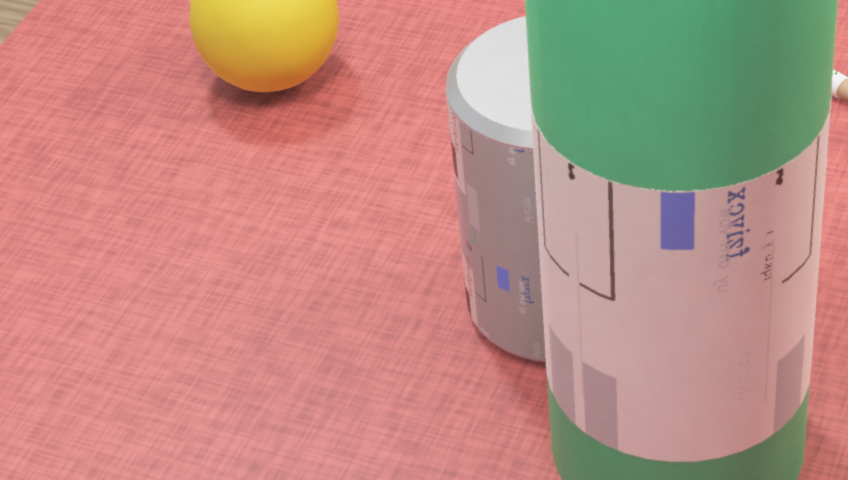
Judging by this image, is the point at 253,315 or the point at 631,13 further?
the point at 253,315

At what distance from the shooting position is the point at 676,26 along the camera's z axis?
496mm

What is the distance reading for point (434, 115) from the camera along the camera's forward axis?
0.815 m

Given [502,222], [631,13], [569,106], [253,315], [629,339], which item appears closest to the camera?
[631,13]

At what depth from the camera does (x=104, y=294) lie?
2.463 ft

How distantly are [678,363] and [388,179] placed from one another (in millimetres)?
234

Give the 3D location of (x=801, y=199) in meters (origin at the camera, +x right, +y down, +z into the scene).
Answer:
(0.109, -0.012, 0.555)

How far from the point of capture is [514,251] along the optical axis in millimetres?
665

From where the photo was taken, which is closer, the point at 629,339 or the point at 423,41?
the point at 629,339

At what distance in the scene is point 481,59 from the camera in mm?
660

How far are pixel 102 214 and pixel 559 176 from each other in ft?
0.940

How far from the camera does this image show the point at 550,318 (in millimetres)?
611

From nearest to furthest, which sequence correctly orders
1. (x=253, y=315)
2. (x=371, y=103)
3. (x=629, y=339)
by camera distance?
(x=629, y=339) < (x=253, y=315) < (x=371, y=103)

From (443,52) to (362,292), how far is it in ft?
0.502

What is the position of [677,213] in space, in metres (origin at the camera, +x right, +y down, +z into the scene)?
(0.071, -0.007, 0.540)

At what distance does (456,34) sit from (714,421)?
30.7cm

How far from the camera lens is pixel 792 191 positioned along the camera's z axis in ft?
1.800

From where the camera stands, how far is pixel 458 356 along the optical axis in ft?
2.329

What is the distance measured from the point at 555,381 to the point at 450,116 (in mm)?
99

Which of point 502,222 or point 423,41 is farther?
point 423,41

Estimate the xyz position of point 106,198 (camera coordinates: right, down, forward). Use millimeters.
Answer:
(-132, -17, 794)

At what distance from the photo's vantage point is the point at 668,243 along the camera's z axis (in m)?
0.548
